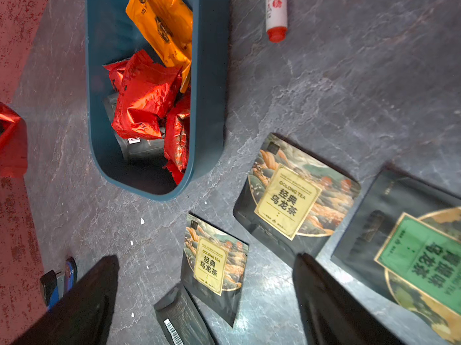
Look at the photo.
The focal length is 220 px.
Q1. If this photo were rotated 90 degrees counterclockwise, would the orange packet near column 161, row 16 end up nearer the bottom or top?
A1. bottom

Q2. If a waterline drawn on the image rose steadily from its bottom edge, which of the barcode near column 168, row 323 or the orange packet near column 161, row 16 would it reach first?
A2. the barcode

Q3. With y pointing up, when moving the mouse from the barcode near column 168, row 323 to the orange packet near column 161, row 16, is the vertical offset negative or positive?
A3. positive

